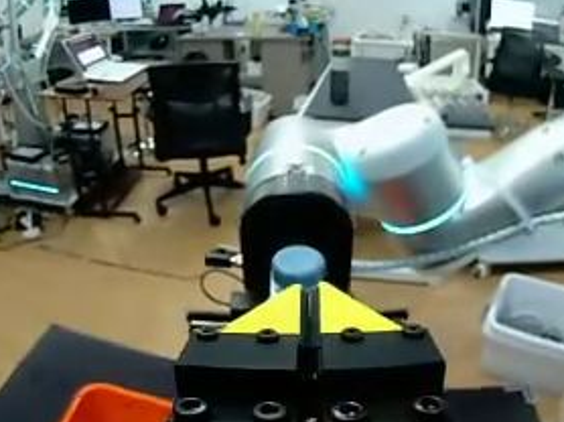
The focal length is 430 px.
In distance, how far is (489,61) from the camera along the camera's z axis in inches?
146.85

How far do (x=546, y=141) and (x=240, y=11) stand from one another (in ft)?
16.283

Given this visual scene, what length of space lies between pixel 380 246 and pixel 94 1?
15.474 feet

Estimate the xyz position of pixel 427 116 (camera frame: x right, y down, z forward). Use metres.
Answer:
(0.134, -0.084, 0.375)

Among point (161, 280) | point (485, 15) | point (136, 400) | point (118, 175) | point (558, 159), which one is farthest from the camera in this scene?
point (485, 15)

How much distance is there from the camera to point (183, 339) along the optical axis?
1584mm

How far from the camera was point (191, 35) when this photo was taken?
359.5 cm

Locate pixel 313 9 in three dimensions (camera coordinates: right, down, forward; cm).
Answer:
(26.5, -173.3, 342.2)

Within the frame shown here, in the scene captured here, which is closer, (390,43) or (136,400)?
(136,400)

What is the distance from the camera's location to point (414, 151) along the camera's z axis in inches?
14.41

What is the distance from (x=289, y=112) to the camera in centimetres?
361.1

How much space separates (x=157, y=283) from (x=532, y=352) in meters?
1.509

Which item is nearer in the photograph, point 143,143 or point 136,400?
point 136,400

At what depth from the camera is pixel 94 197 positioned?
241.3 centimetres

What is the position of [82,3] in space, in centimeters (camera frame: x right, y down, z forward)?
(-261.1, -251.3, 459.6)

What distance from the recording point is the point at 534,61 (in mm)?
3049

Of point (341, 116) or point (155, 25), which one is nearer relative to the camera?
point (341, 116)

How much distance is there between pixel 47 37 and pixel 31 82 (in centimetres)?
37.1

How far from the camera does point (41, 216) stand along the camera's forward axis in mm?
2233

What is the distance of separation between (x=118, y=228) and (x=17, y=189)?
749 millimetres

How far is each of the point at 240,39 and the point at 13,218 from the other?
2.452 m

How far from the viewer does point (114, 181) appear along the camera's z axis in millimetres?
2670

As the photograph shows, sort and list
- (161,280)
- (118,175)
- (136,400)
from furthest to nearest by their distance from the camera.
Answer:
(118,175) > (161,280) > (136,400)
